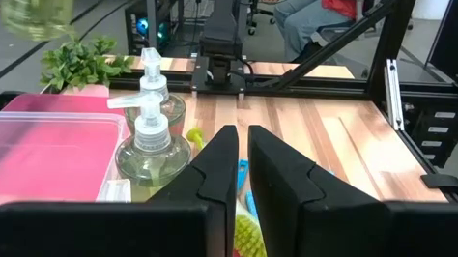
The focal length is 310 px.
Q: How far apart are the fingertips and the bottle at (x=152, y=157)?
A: 0.138 m
